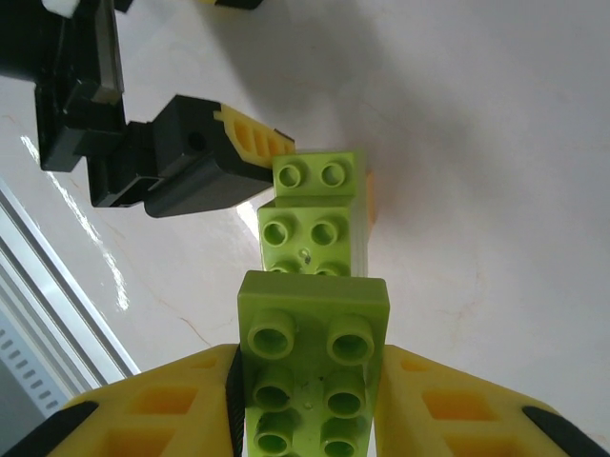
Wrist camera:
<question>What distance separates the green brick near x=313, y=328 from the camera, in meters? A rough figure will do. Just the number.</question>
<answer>0.08</answer>
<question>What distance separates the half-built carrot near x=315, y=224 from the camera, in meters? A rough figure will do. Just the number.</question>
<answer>0.13</answer>
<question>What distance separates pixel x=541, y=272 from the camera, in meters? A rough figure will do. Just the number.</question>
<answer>0.20</answer>
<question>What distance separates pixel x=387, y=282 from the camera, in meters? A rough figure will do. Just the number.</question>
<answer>0.22</answer>
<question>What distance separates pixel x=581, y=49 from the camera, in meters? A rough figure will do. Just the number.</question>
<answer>0.17</answer>
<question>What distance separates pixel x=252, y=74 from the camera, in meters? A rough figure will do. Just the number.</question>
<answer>0.21</answer>
